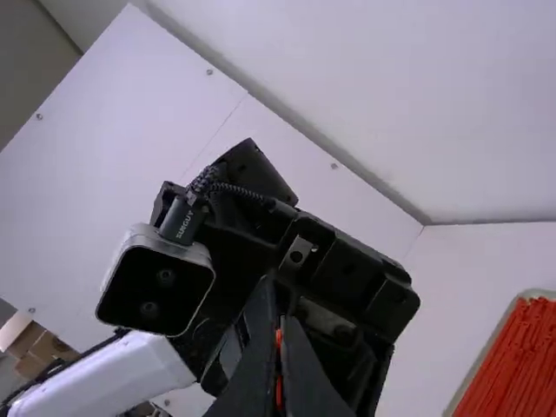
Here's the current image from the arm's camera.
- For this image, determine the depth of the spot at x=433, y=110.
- I'd estimate 22.4 in.
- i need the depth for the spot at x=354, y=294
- That's 6.2 in.
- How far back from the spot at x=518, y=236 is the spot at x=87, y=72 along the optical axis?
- Something like 9.6 in.
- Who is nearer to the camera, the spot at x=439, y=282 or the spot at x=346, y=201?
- The spot at x=439, y=282 sits closer.
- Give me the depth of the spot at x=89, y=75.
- It's 33.5 in away.
